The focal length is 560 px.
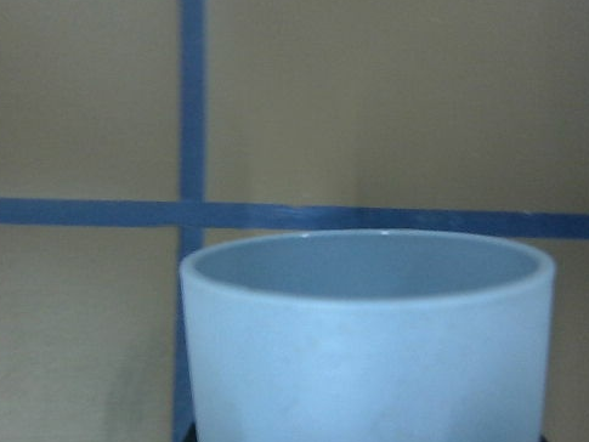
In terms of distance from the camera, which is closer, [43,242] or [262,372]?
[262,372]

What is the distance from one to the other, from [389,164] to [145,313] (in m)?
0.110

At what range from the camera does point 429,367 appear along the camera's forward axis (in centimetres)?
11.8

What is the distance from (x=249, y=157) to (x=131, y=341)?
84mm

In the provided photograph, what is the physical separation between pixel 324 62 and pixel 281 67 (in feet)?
0.057

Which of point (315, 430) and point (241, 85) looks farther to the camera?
point (241, 85)

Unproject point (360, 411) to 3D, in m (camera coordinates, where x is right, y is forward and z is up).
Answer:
(0.014, 0.117, -0.040)

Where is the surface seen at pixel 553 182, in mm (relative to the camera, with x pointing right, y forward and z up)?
(102, 220, 15)

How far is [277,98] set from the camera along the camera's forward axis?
0.222 metres

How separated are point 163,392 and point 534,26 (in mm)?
206

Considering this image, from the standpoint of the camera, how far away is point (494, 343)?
133 millimetres

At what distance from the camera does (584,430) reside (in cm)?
21.3

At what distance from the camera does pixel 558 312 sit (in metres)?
0.216

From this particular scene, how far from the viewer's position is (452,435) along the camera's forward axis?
0.390ft

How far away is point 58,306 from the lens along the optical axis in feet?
0.709

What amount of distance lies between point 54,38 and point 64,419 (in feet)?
0.479

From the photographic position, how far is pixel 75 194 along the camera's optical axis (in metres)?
0.219

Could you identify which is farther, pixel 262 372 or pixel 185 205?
pixel 185 205

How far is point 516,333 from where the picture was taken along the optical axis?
18.2 centimetres

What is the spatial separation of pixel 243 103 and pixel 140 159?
4.5 cm

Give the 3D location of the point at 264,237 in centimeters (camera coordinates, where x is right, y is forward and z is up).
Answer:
(-1.2, 21.6, -0.6)
